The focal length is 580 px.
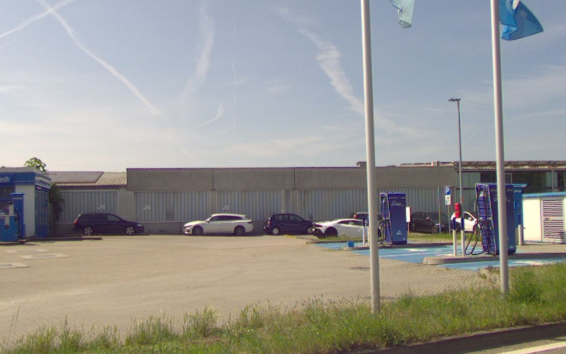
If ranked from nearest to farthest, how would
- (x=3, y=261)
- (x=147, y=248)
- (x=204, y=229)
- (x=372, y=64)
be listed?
(x=372, y=64)
(x=3, y=261)
(x=147, y=248)
(x=204, y=229)

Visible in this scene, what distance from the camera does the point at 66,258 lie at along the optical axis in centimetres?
1910

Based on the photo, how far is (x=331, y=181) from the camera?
142 ft

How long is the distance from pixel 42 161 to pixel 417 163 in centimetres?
3203

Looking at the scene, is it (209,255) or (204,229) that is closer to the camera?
(209,255)

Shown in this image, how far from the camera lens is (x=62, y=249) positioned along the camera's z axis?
23.6 meters

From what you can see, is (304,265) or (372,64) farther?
(304,265)

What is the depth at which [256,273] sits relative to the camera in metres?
15.7

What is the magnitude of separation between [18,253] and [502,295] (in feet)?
60.6

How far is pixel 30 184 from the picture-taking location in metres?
30.4

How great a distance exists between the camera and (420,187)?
45.2 metres

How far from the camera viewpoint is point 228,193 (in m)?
41.6

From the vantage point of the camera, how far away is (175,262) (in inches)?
741

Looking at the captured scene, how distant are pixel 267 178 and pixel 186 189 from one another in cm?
592

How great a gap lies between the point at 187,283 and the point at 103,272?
346 centimetres

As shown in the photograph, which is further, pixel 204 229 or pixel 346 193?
pixel 346 193

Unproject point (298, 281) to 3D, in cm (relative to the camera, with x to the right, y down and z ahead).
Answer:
(33, 238, 1386)

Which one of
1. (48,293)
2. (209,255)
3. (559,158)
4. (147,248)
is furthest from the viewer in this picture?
(559,158)

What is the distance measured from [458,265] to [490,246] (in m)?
2.48

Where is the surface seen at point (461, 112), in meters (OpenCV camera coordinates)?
(7.78, -2.74, 27.12)

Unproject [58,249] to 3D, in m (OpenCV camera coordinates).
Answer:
(-9.55, 2.96, 23.55)

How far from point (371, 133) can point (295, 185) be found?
35480 millimetres

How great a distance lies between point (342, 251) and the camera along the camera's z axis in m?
24.0
